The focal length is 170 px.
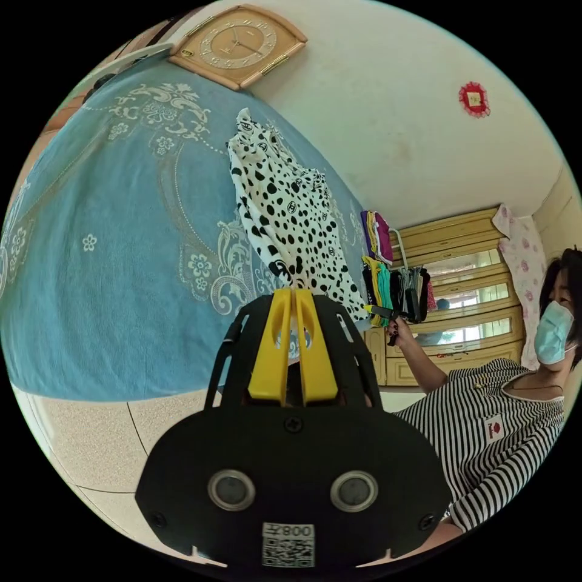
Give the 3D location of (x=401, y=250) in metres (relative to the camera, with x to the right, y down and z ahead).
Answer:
(1.031, -0.440, 1.409)

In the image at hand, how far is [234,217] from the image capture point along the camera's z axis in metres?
0.260

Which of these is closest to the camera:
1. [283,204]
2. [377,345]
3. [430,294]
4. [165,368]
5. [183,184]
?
[165,368]

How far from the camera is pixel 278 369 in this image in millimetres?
70

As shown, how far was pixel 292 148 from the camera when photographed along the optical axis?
1.511 feet

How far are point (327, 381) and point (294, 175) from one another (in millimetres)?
530

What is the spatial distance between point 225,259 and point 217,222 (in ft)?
0.202

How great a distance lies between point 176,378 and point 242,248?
213 millimetres

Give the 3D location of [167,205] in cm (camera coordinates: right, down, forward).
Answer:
(-17.0, -12.0, 16.9)

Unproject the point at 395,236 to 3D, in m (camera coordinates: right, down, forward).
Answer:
(1.008, -0.595, 1.457)

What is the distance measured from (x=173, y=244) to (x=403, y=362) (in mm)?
1912

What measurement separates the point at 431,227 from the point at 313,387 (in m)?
1.943

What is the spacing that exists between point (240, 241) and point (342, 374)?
25.8 cm

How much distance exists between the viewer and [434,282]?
126.8cm

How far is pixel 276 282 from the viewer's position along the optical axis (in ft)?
1.046

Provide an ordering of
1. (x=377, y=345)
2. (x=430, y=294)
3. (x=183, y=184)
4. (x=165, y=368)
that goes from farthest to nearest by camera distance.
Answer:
(x=377, y=345) > (x=430, y=294) > (x=183, y=184) > (x=165, y=368)

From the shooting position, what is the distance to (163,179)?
0.163m

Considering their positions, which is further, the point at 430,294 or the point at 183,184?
the point at 430,294

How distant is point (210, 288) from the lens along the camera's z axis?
21.2cm

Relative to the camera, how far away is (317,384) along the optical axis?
0.212 feet

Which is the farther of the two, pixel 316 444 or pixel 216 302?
pixel 216 302

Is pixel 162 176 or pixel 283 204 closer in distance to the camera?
pixel 162 176

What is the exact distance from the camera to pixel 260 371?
2.71 inches
